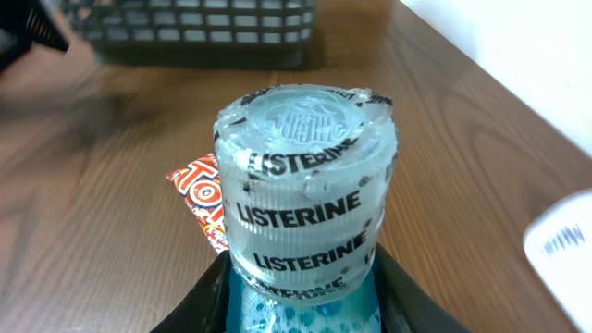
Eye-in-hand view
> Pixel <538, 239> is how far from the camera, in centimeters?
Estimated at 22.0 cm.
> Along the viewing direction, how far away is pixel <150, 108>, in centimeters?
Around 36.8 cm.
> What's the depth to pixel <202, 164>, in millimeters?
Roughly 297 mm from the viewpoint.
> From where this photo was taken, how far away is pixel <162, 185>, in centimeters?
That's 27.9 cm.
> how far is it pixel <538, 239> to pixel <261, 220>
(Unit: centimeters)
25.1 cm or so.
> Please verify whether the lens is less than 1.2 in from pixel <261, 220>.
no
